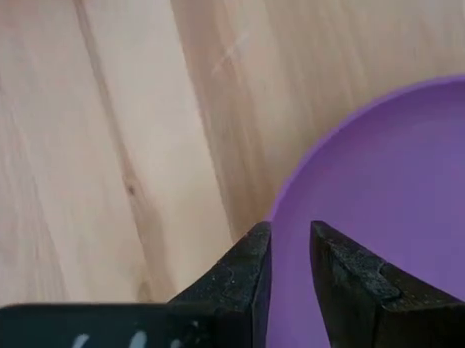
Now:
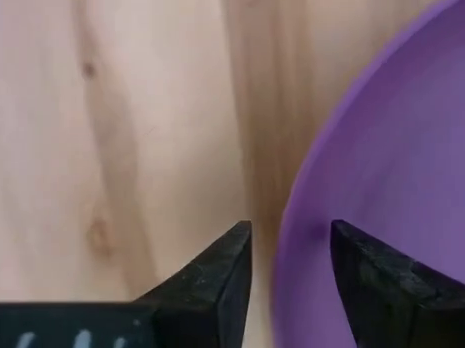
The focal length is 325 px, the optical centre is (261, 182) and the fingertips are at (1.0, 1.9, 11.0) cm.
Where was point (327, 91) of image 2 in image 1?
[278, 167]
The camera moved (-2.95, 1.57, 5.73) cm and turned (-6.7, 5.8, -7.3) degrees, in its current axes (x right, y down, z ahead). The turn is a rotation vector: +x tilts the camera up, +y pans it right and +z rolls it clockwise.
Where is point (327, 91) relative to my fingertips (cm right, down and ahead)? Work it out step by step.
Match in image 1: (278, 167)
Lens distortion: small
Without the rotation = (278, 167) rotated by (6.7, -5.8, 7.3) degrees = (249, 129)
Parallax in x = 249 − 327 = -78 px
Pixels from centre = 249 − 261 = -12 px
Depth = (focal length × move right − pixels from centre × move ahead) ÷ parallax = (325 × (-2.95) − (-12) × 5.73) ÷ (-78) = (-958.75 − (-68.76)) ÷ (-78) = -889.99 ÷ (-78) = 11.4 cm
Right of the camera = (x − centre x) × depth ÷ focal length = (327 − 261) × 11.4 ÷ 325 = 2.3 cm
Down from the camera = (y − centre y) × depth ÷ focal length = (91 − 182) × 11.4 ÷ 325 = -3.2 cm
Offset = (right, down, depth) − fingertips = (2.3, -3.2, 11.4) − (1.0, 1.9, 11.0) = (1.3, -5.1, 0.4) cm
Between the fingers? no
